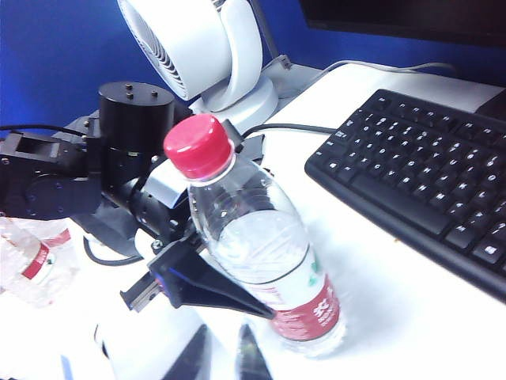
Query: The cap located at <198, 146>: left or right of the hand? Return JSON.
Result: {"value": "left"}
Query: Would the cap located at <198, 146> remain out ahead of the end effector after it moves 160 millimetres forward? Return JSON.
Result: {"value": false}
